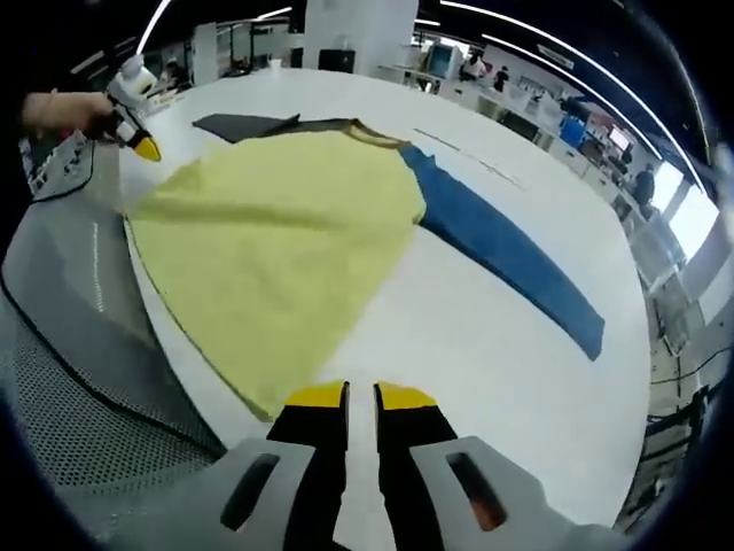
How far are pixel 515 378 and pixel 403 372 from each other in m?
0.106

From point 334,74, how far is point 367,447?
1463 millimetres

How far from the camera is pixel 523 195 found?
0.368 m

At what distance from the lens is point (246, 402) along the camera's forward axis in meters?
0.139

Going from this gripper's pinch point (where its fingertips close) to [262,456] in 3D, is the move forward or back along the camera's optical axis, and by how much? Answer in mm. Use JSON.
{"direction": "back", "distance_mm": 77}

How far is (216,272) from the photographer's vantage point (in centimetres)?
19.6

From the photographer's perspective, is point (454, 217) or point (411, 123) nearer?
point (454, 217)

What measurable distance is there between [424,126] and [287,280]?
51.7 cm

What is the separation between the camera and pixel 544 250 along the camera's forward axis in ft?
0.914

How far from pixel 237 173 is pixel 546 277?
1.436ft

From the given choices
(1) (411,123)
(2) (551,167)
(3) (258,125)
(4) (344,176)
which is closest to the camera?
(4) (344,176)

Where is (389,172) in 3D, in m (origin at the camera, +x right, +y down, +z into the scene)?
(0.037, -0.144, 0.316)

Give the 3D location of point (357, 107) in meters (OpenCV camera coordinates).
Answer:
(-0.014, -0.449, 0.533)

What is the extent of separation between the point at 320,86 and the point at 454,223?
82.4cm

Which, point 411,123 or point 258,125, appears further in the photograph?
point 411,123

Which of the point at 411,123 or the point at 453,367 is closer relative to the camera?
the point at 453,367

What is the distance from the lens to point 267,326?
0.174 metres

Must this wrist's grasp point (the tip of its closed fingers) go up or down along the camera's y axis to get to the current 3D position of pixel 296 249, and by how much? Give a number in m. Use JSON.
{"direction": "up", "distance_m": 0.080}

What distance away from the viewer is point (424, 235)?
25.7 cm

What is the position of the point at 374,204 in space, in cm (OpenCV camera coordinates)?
(1.4, -8.1, 26.9)

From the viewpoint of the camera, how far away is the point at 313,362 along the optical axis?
0.162m

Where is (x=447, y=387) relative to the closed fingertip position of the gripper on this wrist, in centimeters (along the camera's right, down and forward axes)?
(5.3, 2.9, 3.5)

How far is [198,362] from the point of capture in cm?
14.9

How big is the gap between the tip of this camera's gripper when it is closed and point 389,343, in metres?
0.053

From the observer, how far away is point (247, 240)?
22.1 cm

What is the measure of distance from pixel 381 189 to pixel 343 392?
0.251 metres

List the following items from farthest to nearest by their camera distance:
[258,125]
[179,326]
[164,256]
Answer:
[258,125]
[164,256]
[179,326]
